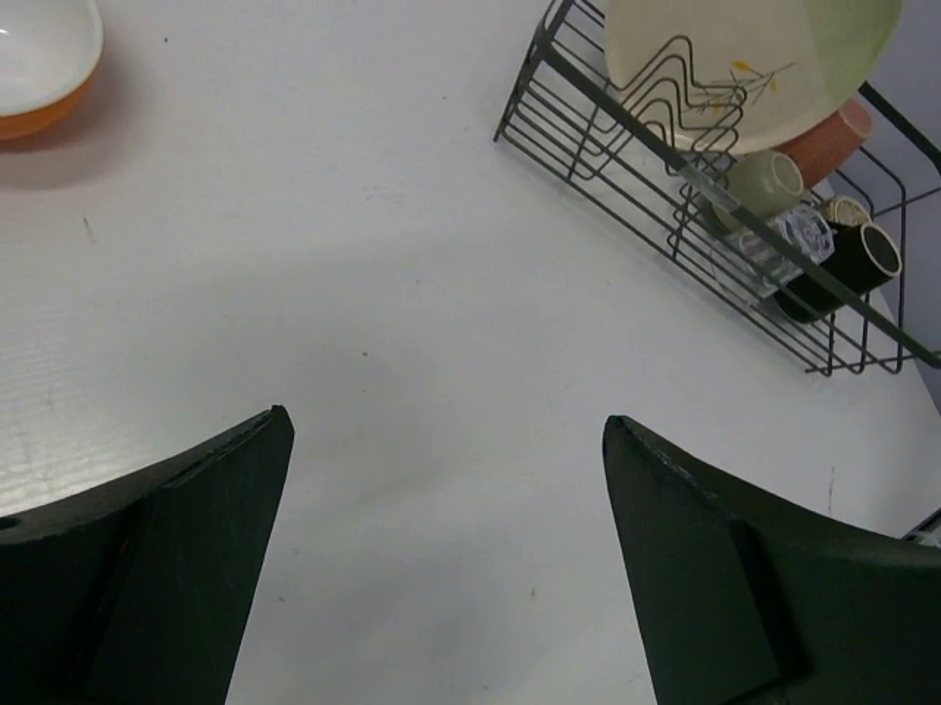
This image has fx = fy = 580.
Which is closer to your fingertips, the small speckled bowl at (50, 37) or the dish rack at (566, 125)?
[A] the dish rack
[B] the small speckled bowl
[B]

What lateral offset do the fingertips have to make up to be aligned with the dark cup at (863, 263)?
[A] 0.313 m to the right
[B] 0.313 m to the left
[A]

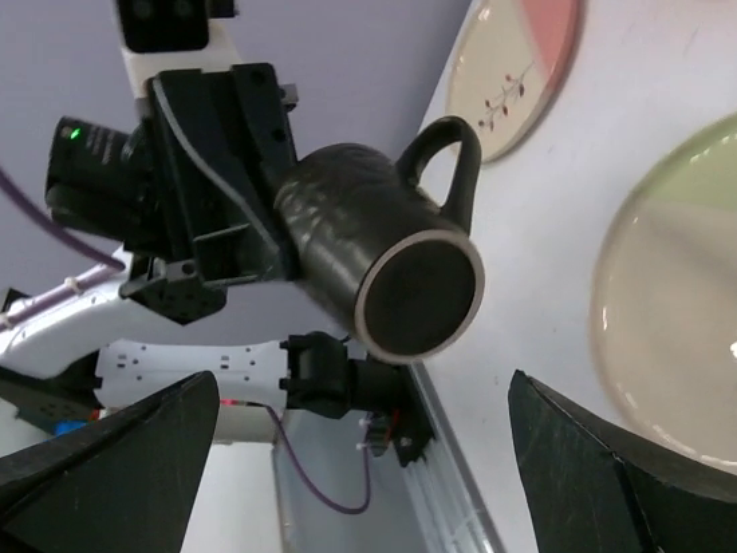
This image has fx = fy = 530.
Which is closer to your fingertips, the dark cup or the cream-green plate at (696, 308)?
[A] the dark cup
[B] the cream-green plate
[A]

